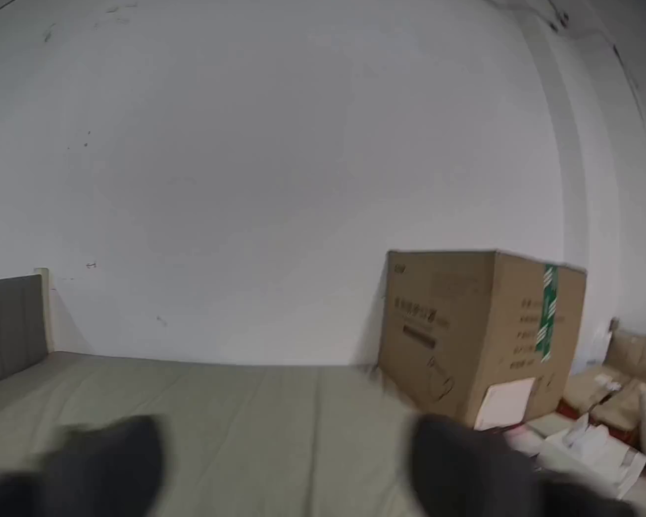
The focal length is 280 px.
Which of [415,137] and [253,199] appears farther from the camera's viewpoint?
[415,137]

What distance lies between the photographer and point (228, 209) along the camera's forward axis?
1030 mm

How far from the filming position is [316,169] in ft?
3.619

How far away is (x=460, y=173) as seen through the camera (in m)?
1.239

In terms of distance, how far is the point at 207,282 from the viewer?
1.011 metres

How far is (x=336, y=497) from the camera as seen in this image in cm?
39.1

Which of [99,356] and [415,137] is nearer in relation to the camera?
[99,356]

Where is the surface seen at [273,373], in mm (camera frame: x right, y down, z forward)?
(-179, 428, 976)

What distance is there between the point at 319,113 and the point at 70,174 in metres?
1.118

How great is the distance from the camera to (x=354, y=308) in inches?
45.52

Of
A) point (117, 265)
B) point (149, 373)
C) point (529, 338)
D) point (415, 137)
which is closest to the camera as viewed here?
point (529, 338)

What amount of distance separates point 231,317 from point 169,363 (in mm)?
320

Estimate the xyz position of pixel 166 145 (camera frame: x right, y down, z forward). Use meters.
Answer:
(-0.611, -0.480, 0.968)

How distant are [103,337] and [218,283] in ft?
1.883

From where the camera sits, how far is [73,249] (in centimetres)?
87.2

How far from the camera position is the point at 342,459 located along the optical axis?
0.512 metres

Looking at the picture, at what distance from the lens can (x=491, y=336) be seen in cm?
60.6

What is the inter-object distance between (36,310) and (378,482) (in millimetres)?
1355

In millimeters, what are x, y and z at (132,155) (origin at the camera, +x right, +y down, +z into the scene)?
(-756, -455, 937)

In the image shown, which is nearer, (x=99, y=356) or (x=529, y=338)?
(x=529, y=338)

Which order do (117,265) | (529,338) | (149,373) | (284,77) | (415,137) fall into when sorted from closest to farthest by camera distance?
(529,338)
(149,373)
(117,265)
(284,77)
(415,137)

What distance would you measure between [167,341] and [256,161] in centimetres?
80.2

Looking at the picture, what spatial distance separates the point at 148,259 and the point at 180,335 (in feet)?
1.093
